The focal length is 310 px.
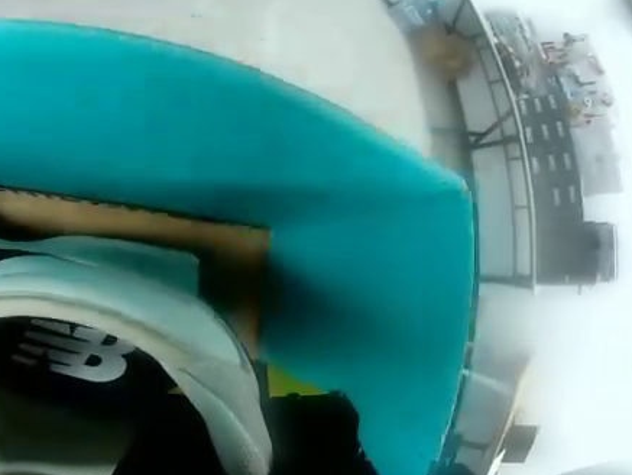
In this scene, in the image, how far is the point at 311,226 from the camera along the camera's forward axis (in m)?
0.180

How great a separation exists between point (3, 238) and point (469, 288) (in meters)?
0.230

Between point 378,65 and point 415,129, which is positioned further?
point 415,129

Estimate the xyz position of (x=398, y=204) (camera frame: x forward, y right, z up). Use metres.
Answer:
(0.134, 0.037, 0.015)

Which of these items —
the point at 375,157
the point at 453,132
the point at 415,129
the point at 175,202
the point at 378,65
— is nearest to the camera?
the point at 375,157

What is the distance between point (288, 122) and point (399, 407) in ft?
0.405

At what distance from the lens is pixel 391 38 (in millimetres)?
1938

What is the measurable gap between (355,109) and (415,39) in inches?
54.77

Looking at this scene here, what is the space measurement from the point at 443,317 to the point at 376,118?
5.614 feet

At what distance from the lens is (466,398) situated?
227.4cm

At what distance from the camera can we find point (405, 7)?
1924 millimetres

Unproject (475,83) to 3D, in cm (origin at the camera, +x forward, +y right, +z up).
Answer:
(231.1, 155.5, 140.2)

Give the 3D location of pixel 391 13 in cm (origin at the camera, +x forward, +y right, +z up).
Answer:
(203.6, 75.0, 186.4)

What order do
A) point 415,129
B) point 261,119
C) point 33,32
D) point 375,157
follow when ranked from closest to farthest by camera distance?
point 33,32, point 261,119, point 375,157, point 415,129

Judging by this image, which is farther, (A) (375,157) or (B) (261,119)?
(A) (375,157)

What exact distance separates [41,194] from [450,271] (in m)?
0.203

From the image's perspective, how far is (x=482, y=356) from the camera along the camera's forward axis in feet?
7.266

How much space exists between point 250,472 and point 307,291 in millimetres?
121

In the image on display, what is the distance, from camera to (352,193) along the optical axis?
123 mm

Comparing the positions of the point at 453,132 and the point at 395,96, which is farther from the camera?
the point at 453,132

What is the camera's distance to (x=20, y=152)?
62 mm

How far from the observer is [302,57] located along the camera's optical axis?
51.53 inches

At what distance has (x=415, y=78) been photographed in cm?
206.9
